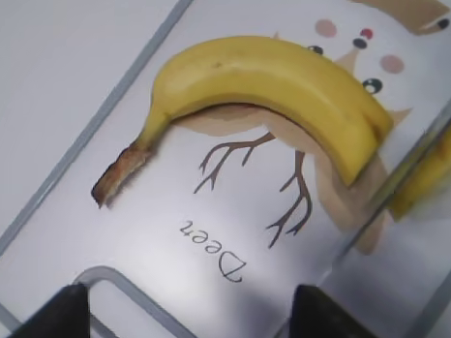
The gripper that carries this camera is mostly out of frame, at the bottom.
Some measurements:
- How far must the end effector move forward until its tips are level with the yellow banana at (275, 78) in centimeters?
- 15.2cm
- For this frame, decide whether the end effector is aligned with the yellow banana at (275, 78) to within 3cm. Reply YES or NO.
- NO
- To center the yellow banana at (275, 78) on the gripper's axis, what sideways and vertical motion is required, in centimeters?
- right 4.7cm, up 4.1cm
